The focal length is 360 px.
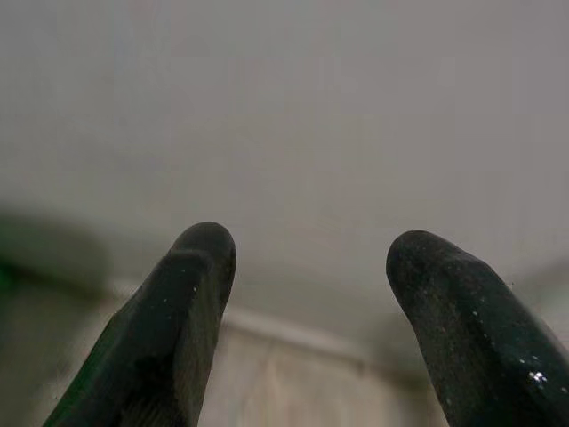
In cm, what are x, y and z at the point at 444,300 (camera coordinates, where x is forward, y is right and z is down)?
(7.2, 3.1, 1.7)

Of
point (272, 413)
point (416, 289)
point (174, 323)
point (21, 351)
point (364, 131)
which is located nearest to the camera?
point (174, 323)

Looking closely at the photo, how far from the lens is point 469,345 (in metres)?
0.063

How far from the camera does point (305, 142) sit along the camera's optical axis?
0.932 feet

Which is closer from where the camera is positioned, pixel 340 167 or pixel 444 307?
pixel 444 307

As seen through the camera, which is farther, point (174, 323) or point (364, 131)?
point (364, 131)

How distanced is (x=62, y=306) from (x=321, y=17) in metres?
0.914

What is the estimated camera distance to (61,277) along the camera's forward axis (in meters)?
0.856

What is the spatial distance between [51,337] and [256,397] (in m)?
0.511

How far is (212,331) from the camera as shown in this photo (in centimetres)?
8.0

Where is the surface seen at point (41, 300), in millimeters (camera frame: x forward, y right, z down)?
(858, -597, 208)

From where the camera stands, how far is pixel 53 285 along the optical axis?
0.873 metres

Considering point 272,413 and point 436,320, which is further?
point 272,413

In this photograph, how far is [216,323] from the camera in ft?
0.277

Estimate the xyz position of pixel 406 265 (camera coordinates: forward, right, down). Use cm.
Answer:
(9.3, 3.0, 1.3)

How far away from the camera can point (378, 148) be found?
10.61 inches

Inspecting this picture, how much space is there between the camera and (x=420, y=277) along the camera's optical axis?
8.5 centimetres

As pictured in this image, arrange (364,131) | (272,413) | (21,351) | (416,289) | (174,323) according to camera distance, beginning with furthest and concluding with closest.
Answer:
1. (21,351)
2. (272,413)
3. (364,131)
4. (416,289)
5. (174,323)

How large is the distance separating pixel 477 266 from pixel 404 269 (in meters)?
0.022

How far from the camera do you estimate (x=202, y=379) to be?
0.073m
